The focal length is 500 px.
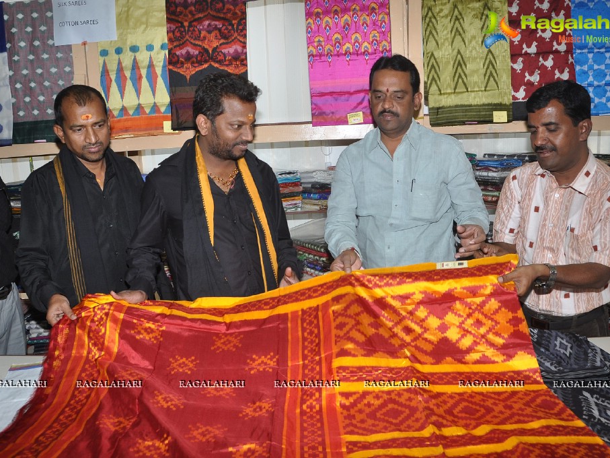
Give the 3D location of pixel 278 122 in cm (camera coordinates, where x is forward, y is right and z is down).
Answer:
(347, -19, -74)

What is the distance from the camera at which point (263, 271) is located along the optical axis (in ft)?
7.85

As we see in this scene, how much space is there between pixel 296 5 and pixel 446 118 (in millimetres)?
1253

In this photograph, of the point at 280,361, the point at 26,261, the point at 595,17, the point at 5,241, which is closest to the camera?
the point at 280,361

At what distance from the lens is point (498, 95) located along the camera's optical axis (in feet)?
10.7

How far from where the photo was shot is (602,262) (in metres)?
2.13

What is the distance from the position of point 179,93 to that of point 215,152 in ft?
4.09

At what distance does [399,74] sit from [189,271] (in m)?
1.35

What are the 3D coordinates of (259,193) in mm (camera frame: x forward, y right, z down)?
(2426, -222, -172)

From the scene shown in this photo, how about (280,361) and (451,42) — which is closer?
(280,361)

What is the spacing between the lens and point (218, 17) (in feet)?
10.9

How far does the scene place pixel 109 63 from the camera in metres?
3.38

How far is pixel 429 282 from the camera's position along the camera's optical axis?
198cm

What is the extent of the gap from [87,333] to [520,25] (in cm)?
311

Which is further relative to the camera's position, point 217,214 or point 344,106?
point 344,106

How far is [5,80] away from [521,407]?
3.69 m

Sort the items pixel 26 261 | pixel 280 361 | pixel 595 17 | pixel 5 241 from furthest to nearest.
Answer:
pixel 595 17
pixel 5 241
pixel 26 261
pixel 280 361

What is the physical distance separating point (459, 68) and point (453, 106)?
25 centimetres

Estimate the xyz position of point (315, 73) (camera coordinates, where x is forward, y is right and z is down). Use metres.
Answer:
(3.34, 0.07, -1.04)

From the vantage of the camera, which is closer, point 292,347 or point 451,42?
point 292,347

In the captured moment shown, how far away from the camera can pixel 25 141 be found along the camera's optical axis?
348cm

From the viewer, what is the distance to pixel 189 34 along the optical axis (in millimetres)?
3330

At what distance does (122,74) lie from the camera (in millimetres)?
3388
